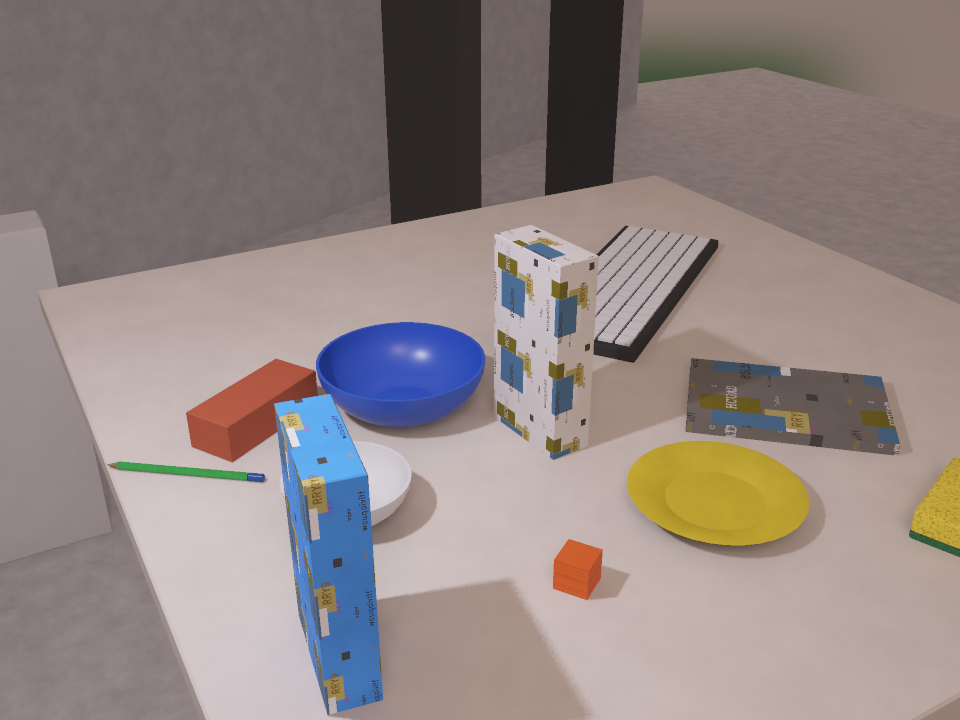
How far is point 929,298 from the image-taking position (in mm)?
1173

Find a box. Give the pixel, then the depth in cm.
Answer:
(544, 338), 83.0 cm

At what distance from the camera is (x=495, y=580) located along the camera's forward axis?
28.76 inches

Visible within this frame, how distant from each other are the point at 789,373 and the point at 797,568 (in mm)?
292

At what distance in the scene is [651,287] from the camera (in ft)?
3.813

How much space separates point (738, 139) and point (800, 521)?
4543 millimetres

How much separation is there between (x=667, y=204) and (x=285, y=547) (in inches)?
35.87

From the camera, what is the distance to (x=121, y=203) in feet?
10.657

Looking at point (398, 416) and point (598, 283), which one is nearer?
point (398, 416)

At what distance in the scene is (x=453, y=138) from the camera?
8.500 ft

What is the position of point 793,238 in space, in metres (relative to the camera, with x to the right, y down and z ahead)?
(0.428, -0.166, 1.349)

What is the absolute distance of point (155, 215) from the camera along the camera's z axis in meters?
3.364

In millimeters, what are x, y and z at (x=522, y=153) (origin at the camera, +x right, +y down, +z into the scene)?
(206, -1002, 4796)

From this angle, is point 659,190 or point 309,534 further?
point 659,190

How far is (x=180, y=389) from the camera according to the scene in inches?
38.75

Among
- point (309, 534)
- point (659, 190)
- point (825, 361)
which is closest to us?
point (309, 534)

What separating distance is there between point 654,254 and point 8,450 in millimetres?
1426

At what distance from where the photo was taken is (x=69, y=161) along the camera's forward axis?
306.3 cm

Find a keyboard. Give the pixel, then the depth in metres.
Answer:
(642, 286), 1.167 metres
